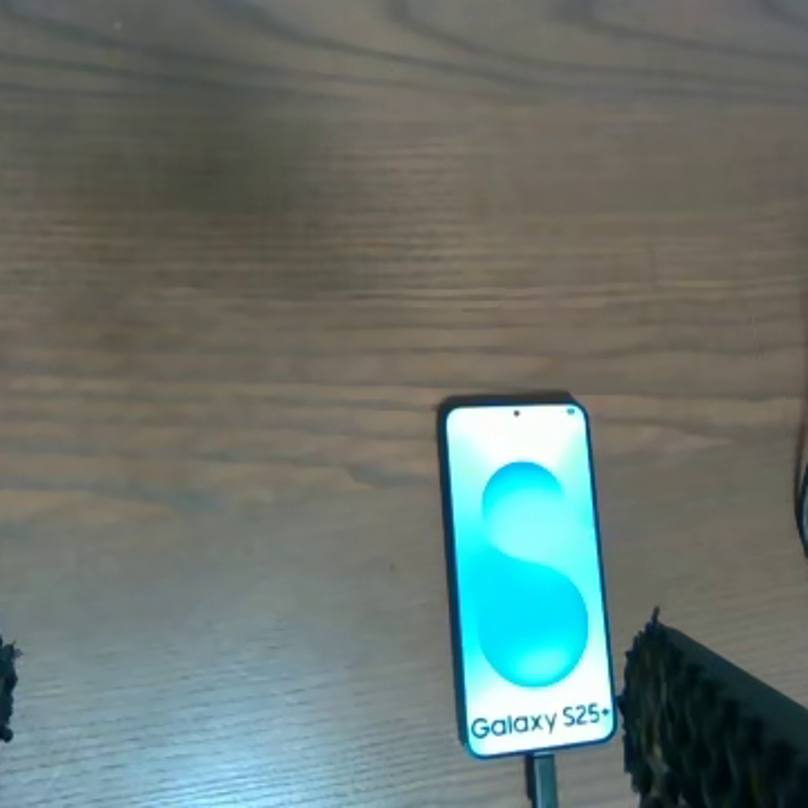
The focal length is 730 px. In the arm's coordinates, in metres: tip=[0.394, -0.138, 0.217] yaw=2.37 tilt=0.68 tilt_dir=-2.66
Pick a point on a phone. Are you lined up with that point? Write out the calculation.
Phone: at (515, 438)
Going straight down, the gripper lands at: (189, 578)
Gap right in the picture ~ 0.146 m
Gap up in the picture ~ 0.064 m
Picture right, in the arm's axes = (cos(yaw), sin(yaw)) = (cos(2.37), sin(2.37)) = (-0.717, 0.697)
Picture up, in the arm's axes = (-sin(yaw), cos(yaw)) = (-0.697, -0.717)
Move = gap right * picture right + gap up * picture up = 0.146 * (-0.717, 0.697) + 0.064 * (-0.697, -0.717) = (-0.149, 0.056) m
Target = tip + move = (0.394, -0.138) + (-0.149, 0.056) = (0.245, -0.082) m
Distance to move = sqrt((-0.149)**2 + 0.056**2) = 0.159 m
Lined up (within 0.02 m)? 0.159 >= 0.02, so no
